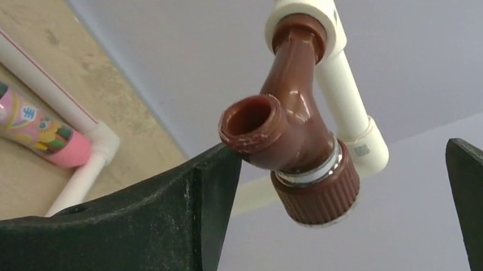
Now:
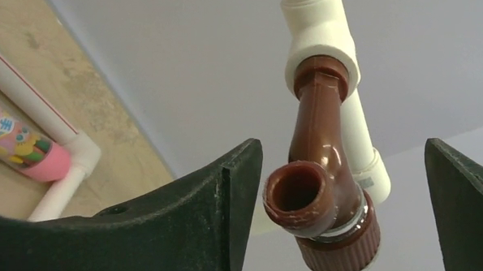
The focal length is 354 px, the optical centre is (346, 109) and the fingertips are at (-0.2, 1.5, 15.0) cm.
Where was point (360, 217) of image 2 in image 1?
[334, 164]
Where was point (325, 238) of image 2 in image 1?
[300, 184]
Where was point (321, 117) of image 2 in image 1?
[292, 67]
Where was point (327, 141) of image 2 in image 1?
[295, 88]
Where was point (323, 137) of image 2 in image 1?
[291, 84]
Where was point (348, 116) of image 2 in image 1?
[338, 83]
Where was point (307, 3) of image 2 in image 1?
out of view
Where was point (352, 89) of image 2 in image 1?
[332, 49]
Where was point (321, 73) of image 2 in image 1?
[296, 29]
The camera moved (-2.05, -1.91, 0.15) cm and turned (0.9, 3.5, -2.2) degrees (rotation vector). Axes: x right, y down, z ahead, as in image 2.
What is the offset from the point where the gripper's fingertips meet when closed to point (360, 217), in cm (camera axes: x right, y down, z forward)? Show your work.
In image 1: (334, 164)
Lens distortion: small
Corrected for the turn = (334, 164) rotated by (-0.9, -3.5, 2.2) degrees = (310, 169)
Disparity in x = 310 - 360 = -50 px
Pixels from centre = 310 - 346 = -36 px
Depth = (focal length * move right - pixels from centre * move ahead) / disparity = (354 * (-2.05) - (-36) * 0.15) / (-50) = (-725.7 - (-5.4)) / (-50) = -720.3 / (-50) = 14.4 cm
Right of the camera = (x - centre x) * depth / focal length = (360 - 346) * 14.4 / 354 = 0.6 cm
Down from the camera = (y - centre y) * depth / focal length = (217 - 109) * 14.4 / 354 = 4.4 cm
Offset = (right, down, depth) - fingertips = (0.6, 4.4, 14.4) - (-0.2, 1.5, 15.0) = (0.8, 2.9, -0.6) cm
Would closing now pinch that exact spot? maybe
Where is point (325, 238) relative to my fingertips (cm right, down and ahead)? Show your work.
In image 1: (300, 184)
Lens distortion: small
Corrected for the turn = (300, 184) rotated by (-0.9, -3.5, 2.2) degrees = (275, 188)
Disparity in x = 275 - 325 = -50 px
Pixels from centre = 275 - 346 = -71 px
Depth = (focal length * move right - pixels from centre * move ahead) / disparity = (354 * (-2.05) - (-71) * 0.15) / (-50) = (-725.7 - (-10.65)) / (-50) = -715.05 / (-50) = 14.3 cm
Right of the camera = (x - centre x) * depth / focal length = (325 - 346) * 14.3 / 354 = -0.8 cm
Down from the camera = (y - centre y) * depth / focal length = (238 - 109) * 14.3 / 354 = 5.2 cm
Offset = (right, down, depth) - fingertips = (-0.8, 5.2, 14.3) - (-0.2, 1.5, 15.0) = (-0.6, 3.7, -0.7) cm
Would closing now pinch that exact spot? no
